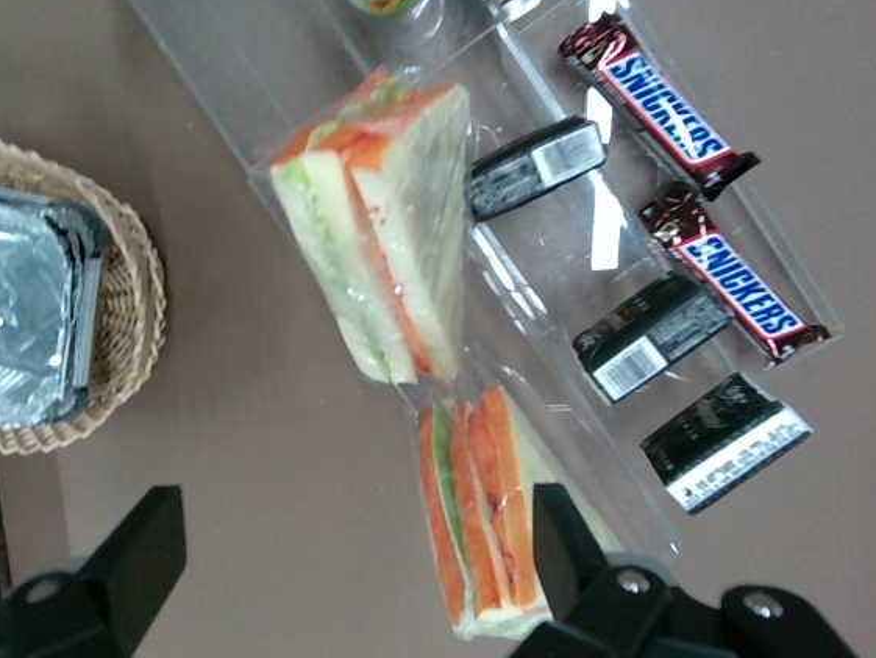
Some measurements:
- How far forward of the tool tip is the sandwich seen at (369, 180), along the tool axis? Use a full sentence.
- Measured along the approach axis, the fingertips are short of the sandwich seen at (369, 180) by 0.043 m.
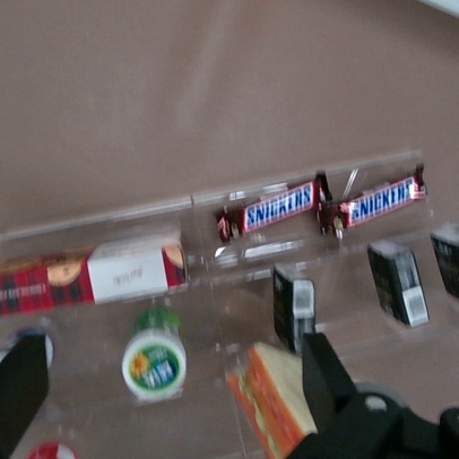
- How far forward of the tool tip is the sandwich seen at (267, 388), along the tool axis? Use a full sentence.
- Measured along the approach axis, the fingertips are short of the sandwich seen at (267, 388) by 0.181 m.
